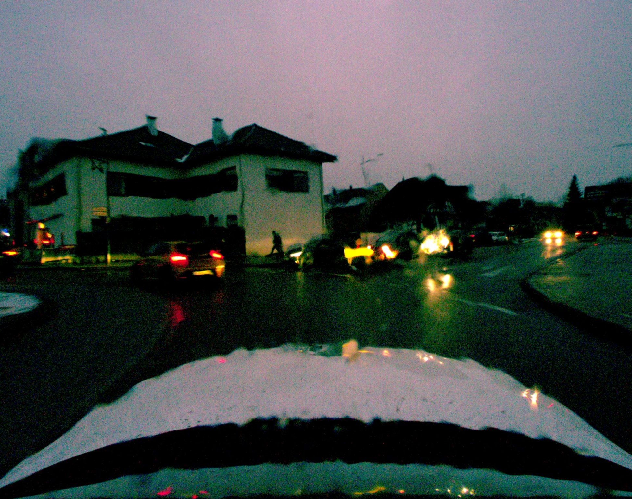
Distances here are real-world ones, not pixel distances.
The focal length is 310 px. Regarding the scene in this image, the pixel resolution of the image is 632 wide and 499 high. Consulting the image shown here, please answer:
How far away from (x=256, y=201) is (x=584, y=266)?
18242mm

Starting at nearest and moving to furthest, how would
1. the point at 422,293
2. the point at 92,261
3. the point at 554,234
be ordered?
the point at 422,293 < the point at 92,261 < the point at 554,234

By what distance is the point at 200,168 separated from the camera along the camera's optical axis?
25.0m

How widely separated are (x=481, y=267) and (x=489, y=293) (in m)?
6.26

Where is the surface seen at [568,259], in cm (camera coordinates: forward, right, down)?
(1659, 1341, 48)

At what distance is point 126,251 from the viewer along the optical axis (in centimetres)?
1980

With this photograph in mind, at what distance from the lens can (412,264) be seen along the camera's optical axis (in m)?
15.0

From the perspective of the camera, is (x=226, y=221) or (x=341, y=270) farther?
(x=226, y=221)

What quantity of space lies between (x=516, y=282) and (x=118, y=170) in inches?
998

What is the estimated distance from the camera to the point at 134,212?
2383cm

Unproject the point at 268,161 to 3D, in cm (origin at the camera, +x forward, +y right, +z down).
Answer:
(2261, -345, -637)

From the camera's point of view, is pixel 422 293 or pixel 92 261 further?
pixel 92 261

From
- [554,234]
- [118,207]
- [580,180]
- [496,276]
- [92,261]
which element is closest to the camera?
[496,276]

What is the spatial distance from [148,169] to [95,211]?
6.12 m

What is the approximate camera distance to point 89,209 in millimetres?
19601

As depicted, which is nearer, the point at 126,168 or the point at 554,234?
the point at 126,168

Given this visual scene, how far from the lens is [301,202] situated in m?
24.5

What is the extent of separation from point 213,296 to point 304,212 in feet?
56.3

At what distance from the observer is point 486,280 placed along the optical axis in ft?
33.7

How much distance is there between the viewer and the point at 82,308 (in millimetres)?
6706

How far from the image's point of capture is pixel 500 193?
127 feet

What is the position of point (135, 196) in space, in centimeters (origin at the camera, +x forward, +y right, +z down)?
(2372, -1359, -401)

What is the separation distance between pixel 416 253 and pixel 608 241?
4337 cm
